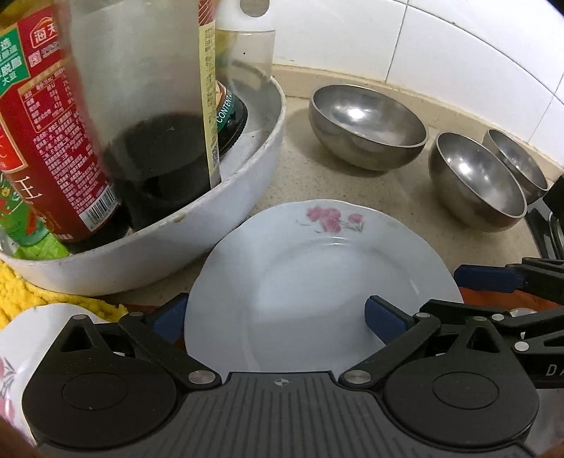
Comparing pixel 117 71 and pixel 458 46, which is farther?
pixel 458 46

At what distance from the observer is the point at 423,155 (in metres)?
0.277

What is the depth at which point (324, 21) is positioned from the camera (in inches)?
9.50

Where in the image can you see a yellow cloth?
[21, 289]

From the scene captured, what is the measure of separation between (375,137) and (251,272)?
189 mm

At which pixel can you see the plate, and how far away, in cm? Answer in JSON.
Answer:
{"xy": [317, 275], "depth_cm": 16.5}

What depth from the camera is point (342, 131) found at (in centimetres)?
19.4

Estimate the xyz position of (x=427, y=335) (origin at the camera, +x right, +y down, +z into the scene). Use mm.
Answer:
(51, 34, 78)

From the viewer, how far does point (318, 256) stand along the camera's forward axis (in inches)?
6.77

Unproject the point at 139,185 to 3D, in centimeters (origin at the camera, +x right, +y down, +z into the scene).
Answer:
(-6.6, -2.4, 10.8)

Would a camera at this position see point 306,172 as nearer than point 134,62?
No

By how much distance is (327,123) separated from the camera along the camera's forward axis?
199 mm

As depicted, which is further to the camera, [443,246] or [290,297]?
[443,246]

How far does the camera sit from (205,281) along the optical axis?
5.76 inches

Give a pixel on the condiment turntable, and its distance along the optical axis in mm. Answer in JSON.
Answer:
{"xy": [212, 218], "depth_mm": 141}

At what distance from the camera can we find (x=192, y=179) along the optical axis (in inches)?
4.73

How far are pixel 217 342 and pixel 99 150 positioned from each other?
115mm

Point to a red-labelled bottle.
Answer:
[49, 141]

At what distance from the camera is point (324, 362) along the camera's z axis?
13.4 cm

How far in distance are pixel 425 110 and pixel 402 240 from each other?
0.859ft

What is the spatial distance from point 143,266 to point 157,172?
5.3 cm
